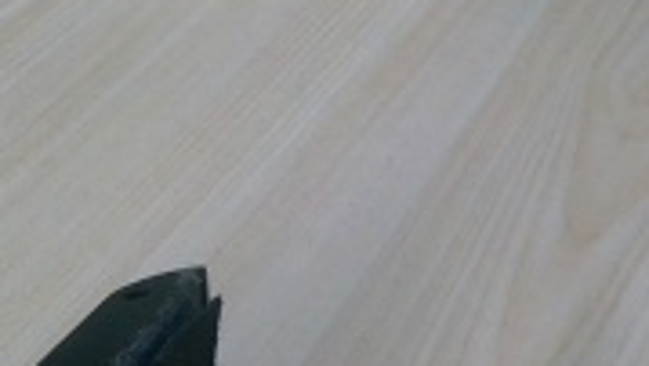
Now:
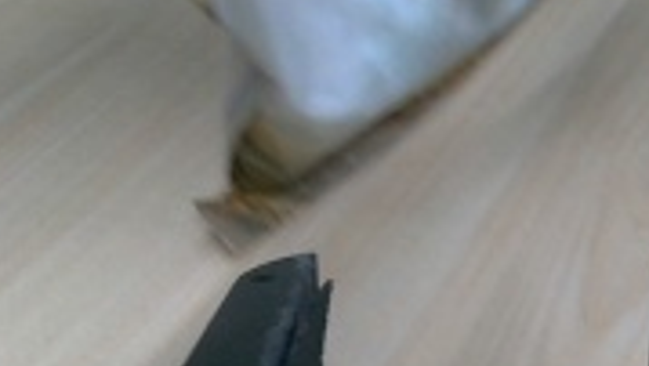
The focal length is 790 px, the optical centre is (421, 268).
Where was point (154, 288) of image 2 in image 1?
[112, 216]
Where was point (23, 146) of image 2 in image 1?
out of view
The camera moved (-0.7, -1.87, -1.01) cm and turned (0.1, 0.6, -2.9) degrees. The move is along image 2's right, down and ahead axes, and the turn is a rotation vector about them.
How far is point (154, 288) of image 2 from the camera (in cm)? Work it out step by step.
In image 1: (112, 216)
Lens distortion: small
Without the rotation = (112, 216) rotated by (-0.1, -0.6, 2.9) degrees = (105, 201)
Shift in y = 201 - 288 = -87 px
Pixels from centre = 201 - 268 = -67 px
Depth = (focal length · move down - pixels from centre · move ahead) / shift = (790 · (-1.87) - (-67) · (-1.01)) / (-87) = (-1477.3 - 67.67) / (-87) = -1544.97 / (-87) = 17.8 cm
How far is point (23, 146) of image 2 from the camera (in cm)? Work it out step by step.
In image 1: out of view, so can't triangulate
Estimated depth ≈ 19.9 cm
